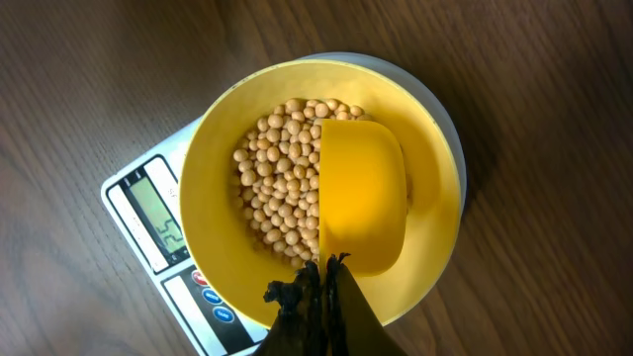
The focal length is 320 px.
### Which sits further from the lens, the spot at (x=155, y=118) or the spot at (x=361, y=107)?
That would be the spot at (x=155, y=118).

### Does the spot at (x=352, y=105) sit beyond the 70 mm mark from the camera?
yes

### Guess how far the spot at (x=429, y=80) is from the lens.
It's roughly 201 mm from the lens.

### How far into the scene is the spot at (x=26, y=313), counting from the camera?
Looks like 252 mm.

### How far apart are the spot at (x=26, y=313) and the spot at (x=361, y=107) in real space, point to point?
I'd say 304 mm.

